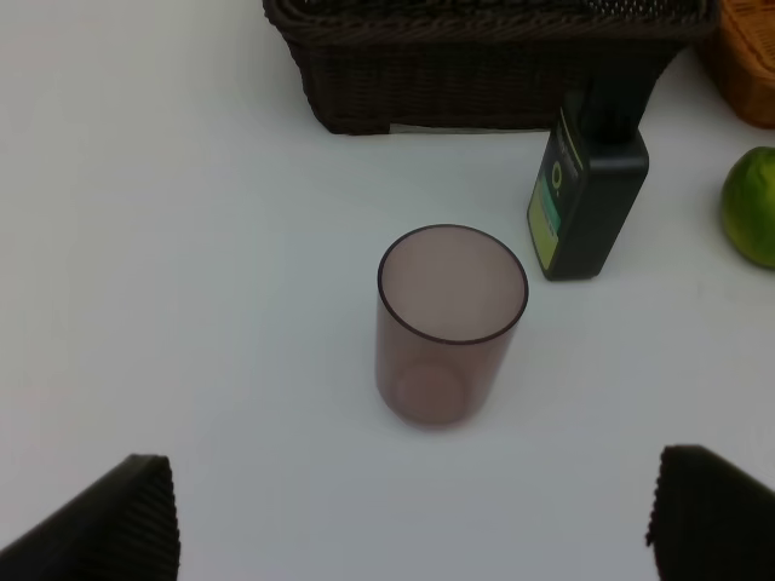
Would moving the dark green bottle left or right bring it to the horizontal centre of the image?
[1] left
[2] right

1

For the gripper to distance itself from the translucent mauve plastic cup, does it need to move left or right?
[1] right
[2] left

2

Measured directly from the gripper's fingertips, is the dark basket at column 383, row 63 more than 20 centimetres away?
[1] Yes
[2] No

1

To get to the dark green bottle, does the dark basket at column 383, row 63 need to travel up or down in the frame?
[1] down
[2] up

1

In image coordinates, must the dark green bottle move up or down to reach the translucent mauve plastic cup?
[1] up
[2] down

2

